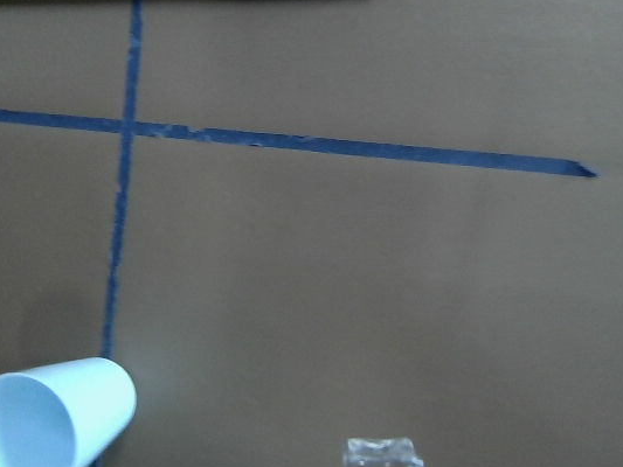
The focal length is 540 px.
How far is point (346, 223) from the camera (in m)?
0.365
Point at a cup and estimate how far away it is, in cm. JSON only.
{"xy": [37, 424], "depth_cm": 37.3}
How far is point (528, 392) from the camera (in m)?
0.345
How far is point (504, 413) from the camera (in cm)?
34.8
